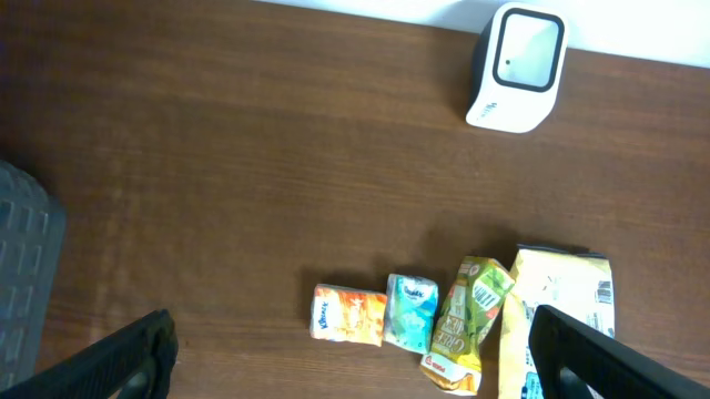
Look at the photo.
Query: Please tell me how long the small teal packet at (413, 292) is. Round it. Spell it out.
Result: Seven centimetres.
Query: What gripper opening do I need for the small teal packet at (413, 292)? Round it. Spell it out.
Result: Five centimetres.
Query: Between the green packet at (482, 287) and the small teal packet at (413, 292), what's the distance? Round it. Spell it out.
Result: Seven centimetres.
